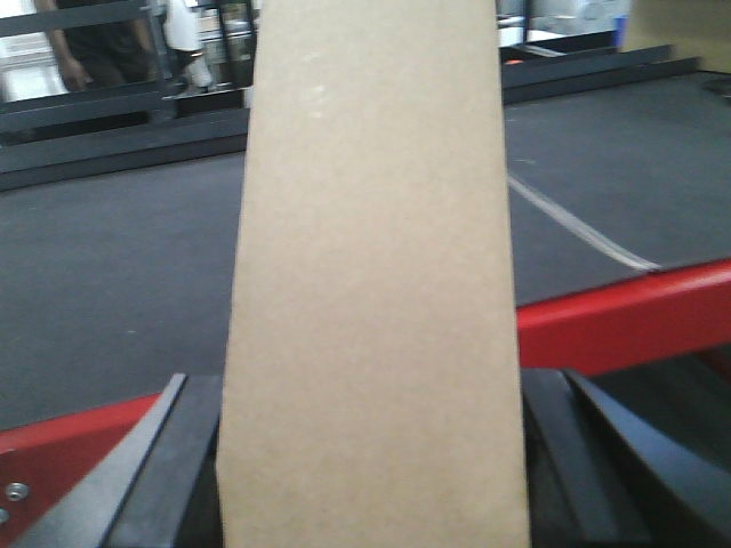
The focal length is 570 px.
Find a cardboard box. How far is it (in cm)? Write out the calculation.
Pixel: (371, 285)
Edge pixels: (234, 274), (513, 274)
Span in the image = 513 - 234 = 279 px
Real span: about 4.4 cm
Depth = focal length * real span / span in the image = 570 * 4.4 / 279 = 9.0 cm
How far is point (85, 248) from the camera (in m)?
0.991
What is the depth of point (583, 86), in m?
1.518
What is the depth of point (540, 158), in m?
1.124
